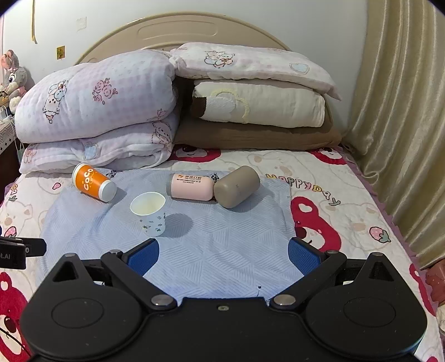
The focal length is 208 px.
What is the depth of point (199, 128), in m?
0.701
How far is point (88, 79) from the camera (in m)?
0.459
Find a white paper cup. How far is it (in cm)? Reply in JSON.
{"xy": [150, 213], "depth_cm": 42.3}
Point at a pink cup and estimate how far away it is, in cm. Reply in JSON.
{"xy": [190, 187], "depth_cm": 49.9}
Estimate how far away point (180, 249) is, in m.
0.421
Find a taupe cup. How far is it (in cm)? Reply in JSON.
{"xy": [236, 186], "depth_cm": 48.1}
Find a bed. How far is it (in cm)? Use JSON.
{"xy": [333, 222], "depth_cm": 52.4}
